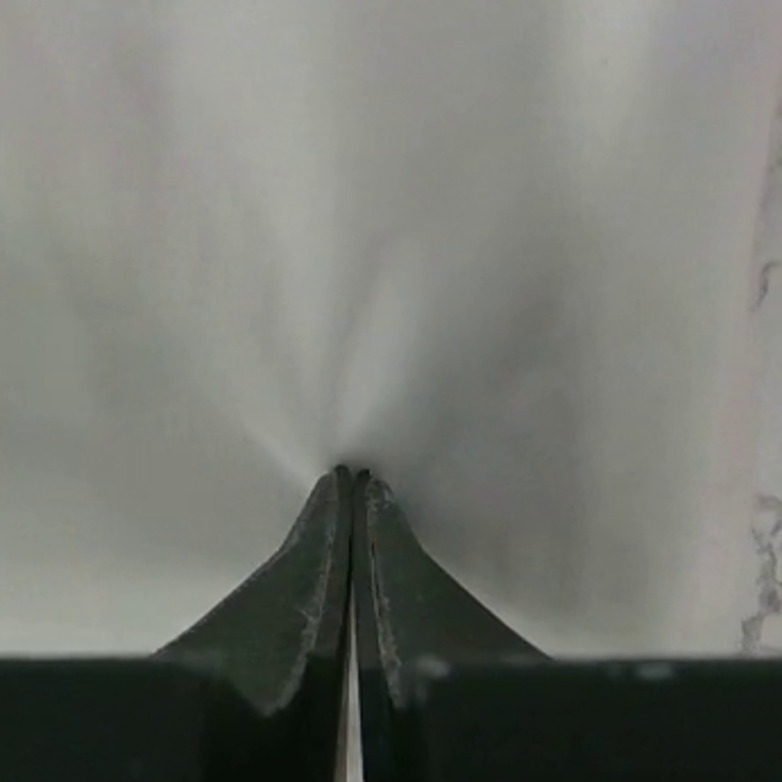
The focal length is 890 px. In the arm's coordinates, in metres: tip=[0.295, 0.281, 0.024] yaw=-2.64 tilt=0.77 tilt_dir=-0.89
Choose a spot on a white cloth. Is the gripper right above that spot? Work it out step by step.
White cloth: pixel (114, 180)
Going straight down, the gripper lands at: (361, 486)
Error right in the picture: about -0.041 m
Error up in the picture: about 0.053 m
Picture right, in the arm's axes = (cos(yaw), sin(yaw)) = (cos(-2.64), sin(-2.64)) = (-0.877, -0.481)
Picture up, in the arm's axes = (-sin(yaw), cos(yaw)) = (0.481, -0.877)
Move = error right * picture right + error up * picture up = -0.041 * (-0.877, -0.481) + 0.053 * (0.481, -0.877) = (0.061, -0.027) m
Target = tip + move = (0.295, 0.281) + (0.061, -0.027) = (0.356, 0.254) m
Length of the move = sqrt(0.061^2 + (-0.027)^2) = 0.067 m
Lined up (within 0.02 m)? 0.067 >= 0.02, so no
